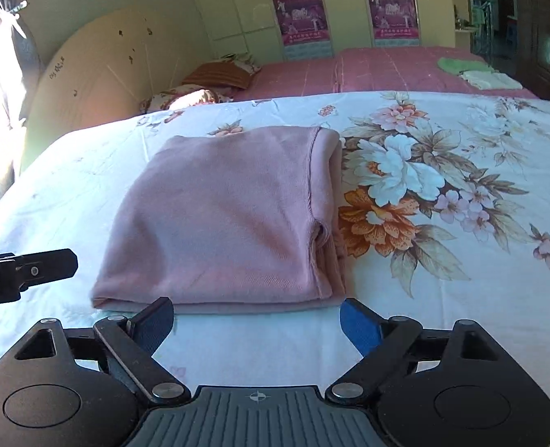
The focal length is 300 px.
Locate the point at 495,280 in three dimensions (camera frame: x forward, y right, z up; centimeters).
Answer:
(21.4, 19.4, -4.9)

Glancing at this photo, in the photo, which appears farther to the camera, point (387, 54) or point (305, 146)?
point (387, 54)

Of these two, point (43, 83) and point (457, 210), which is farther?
point (43, 83)

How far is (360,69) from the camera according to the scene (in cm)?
140.1

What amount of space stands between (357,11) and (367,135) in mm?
2261

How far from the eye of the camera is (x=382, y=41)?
209.6 centimetres

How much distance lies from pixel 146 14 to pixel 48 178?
1444 mm

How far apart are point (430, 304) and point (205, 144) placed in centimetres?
32.6

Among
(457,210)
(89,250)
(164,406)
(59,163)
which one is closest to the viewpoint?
(164,406)

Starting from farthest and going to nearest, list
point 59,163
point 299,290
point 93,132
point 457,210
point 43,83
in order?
point 43,83 → point 93,132 → point 59,163 → point 457,210 → point 299,290

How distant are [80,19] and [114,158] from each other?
1113 millimetres

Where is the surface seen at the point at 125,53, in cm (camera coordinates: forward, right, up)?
(125.5, -75.1, 87.9)

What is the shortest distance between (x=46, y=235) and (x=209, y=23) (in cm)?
246.9

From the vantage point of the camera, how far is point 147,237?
0.953 ft

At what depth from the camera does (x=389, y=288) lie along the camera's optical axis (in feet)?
0.789

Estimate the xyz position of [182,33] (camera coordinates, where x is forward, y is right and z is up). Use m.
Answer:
(1.804, -0.640, 1.361)

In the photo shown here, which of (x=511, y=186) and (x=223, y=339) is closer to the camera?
(x=223, y=339)

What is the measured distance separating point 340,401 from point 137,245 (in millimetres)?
276

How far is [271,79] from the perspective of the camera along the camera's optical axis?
1.697 m

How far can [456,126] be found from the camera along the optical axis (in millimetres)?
395

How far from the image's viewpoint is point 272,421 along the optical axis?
0.049m

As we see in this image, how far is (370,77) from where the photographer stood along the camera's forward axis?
1270 millimetres

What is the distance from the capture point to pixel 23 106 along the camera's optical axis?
0.737m
